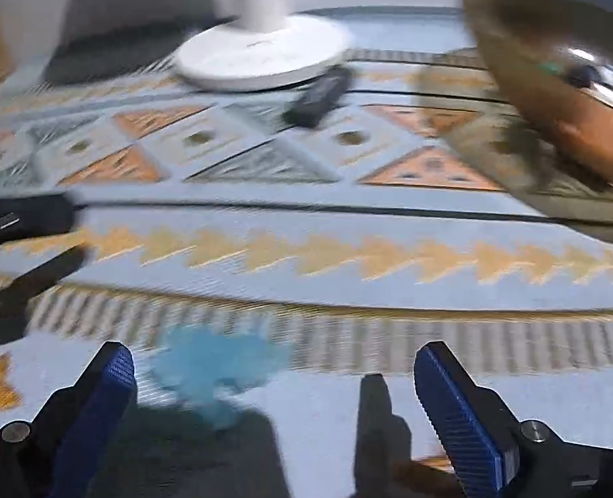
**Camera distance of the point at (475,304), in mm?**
162

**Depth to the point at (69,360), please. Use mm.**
150

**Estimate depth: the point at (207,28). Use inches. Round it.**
16

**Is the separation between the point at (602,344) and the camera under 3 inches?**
No

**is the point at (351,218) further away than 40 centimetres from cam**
No

